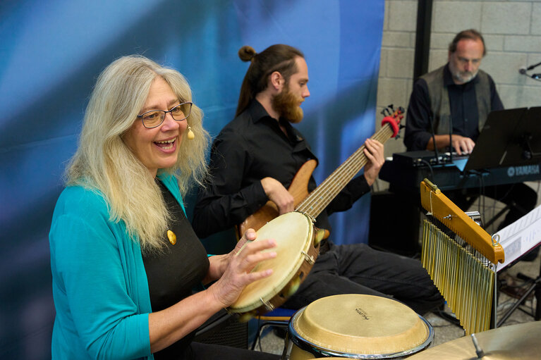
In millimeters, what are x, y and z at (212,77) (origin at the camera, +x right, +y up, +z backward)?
(-253, 447, -2309)

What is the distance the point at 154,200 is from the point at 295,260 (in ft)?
1.36

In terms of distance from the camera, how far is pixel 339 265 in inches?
93.7

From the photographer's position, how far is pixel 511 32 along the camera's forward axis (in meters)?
4.12

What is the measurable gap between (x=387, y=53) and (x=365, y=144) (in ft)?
7.40

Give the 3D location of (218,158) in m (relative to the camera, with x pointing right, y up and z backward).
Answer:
(-0.22, 0.09, -2.23)

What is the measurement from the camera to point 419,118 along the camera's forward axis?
3.74 m

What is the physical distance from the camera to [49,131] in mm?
1690

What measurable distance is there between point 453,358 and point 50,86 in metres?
1.39

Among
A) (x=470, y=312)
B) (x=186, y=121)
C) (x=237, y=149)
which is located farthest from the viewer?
(x=237, y=149)

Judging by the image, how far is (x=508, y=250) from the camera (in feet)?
4.51

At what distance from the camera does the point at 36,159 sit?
1.67m

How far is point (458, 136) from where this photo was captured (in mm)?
3365

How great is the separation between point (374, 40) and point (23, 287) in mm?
2505

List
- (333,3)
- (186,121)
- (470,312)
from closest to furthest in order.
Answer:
(470,312), (186,121), (333,3)

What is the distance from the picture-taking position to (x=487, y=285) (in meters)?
1.23

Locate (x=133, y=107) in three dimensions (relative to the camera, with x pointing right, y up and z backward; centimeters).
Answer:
(-35, 19, -136)

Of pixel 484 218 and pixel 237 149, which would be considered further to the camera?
pixel 484 218

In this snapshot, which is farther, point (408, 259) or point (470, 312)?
point (408, 259)

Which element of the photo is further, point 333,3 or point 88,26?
point 333,3

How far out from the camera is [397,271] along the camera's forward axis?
2.32 m

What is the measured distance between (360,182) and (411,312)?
1.20 m

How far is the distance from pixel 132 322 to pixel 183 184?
588mm
